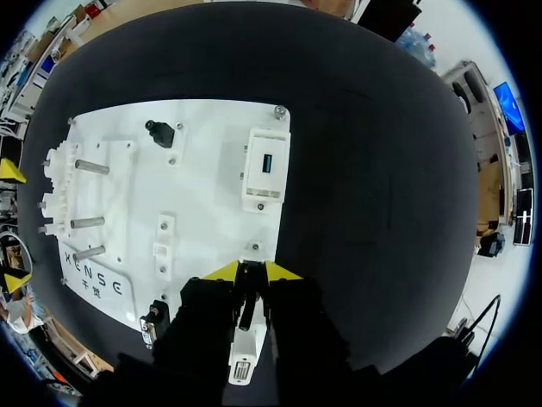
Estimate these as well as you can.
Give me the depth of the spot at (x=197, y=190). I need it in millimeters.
About 136 millimeters

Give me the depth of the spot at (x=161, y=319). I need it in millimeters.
About 112 millimeters

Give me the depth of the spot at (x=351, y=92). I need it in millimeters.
About 153 millimeters

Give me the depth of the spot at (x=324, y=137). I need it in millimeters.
About 150 millimeters

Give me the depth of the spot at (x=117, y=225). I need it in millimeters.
About 126 millimeters

